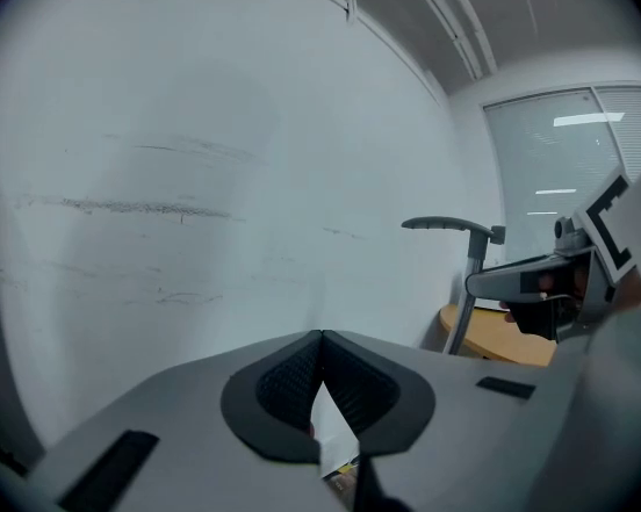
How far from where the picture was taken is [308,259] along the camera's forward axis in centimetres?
32.5

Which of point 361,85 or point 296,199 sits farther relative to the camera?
point 361,85

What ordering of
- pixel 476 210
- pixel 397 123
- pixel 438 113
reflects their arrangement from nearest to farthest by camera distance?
pixel 397 123
pixel 438 113
pixel 476 210

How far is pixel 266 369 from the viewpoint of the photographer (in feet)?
0.21

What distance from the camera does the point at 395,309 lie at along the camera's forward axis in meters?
0.52

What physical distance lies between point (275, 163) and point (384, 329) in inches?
20.31

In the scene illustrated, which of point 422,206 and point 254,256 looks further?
point 422,206

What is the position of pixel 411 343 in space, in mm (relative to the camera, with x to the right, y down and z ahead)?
(360, 352, 617)

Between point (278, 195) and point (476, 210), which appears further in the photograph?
point (476, 210)

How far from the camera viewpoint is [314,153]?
31.5cm

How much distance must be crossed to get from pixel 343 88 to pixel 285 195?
1.186ft

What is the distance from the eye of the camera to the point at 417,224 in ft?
0.68

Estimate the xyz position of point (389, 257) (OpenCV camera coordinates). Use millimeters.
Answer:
(196, 5, 478)

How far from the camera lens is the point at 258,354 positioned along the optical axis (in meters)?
0.08

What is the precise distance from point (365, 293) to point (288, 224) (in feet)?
0.84

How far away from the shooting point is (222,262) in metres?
0.24

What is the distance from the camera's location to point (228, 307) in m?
0.25

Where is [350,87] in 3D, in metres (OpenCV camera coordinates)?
(0.081, -0.465, 0.361)

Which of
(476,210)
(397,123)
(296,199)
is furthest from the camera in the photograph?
(476,210)

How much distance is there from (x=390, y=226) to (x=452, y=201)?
0.70 metres

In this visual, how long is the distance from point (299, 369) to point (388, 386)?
0.150 feet

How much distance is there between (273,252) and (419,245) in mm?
536

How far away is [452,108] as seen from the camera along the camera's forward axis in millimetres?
1065
